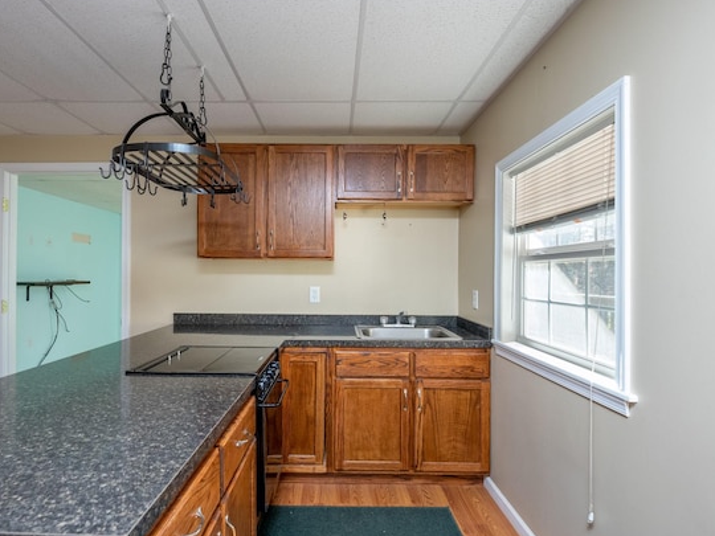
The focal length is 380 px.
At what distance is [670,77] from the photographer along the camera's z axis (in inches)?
45.4

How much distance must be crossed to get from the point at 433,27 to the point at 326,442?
7.44 feet

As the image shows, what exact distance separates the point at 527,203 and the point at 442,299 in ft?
3.61

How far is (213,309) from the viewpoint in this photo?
112 inches

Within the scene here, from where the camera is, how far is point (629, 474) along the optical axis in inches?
49.0

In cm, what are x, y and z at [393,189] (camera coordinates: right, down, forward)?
(24, -53, 265)

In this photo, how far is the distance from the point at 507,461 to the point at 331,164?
2121mm

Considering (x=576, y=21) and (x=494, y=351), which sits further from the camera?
(x=494, y=351)

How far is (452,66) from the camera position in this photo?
2.00 metres

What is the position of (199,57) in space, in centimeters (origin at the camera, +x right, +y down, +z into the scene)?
(-78, -103, 185)

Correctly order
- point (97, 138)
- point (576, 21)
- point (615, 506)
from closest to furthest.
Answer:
1. point (615, 506)
2. point (576, 21)
3. point (97, 138)

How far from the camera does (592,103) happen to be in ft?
4.79

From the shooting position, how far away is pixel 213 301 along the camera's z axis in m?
2.85

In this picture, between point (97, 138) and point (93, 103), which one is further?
point (97, 138)

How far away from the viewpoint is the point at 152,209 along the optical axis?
2822 mm

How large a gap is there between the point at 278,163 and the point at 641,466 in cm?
242

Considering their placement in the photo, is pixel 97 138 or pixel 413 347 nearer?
pixel 413 347

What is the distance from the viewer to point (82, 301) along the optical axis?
4.60 meters

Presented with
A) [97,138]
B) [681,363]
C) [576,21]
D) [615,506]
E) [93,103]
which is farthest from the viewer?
[97,138]

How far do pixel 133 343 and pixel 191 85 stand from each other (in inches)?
58.8

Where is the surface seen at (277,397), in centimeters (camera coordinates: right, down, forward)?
(-47, 75, 209)

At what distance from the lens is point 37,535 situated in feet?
1.66

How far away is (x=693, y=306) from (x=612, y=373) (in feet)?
1.45
